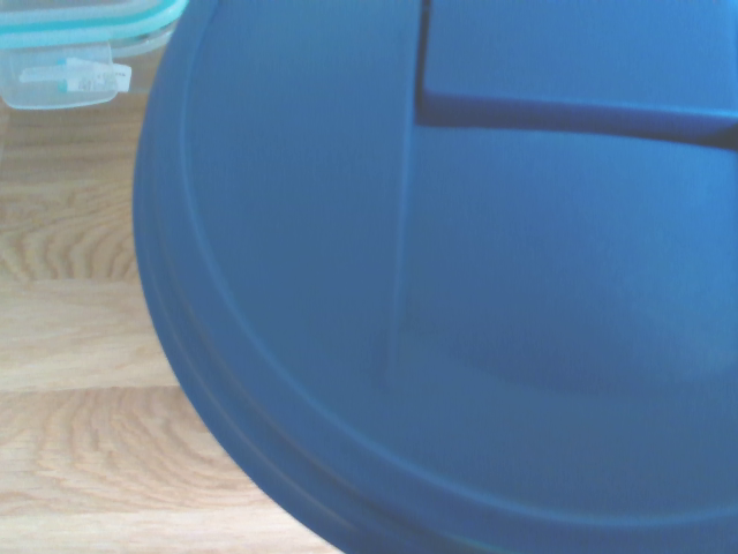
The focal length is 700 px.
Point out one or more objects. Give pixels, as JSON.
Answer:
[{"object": "blue lid", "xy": [461, 290]}]

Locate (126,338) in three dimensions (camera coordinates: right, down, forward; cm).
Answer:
(-10.6, 3.0, 30.7)

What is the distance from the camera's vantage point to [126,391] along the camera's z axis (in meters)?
0.298

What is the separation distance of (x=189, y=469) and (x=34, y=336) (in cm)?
9.0

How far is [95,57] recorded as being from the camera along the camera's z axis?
298 mm

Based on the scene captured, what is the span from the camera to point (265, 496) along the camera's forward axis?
286 mm

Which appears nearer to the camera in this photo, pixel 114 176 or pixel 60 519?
pixel 60 519

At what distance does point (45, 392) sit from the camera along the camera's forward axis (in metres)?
0.297

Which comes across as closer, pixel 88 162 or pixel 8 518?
pixel 8 518

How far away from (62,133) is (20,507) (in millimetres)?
172

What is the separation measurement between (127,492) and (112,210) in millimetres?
127

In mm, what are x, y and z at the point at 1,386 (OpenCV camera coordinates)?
(-155, 49, 297)

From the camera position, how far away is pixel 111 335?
12.08 inches

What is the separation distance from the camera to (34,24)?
28.1 centimetres

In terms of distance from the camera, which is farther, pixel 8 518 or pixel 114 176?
pixel 114 176

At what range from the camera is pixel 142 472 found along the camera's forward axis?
287 mm

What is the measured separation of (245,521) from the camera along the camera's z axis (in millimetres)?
283
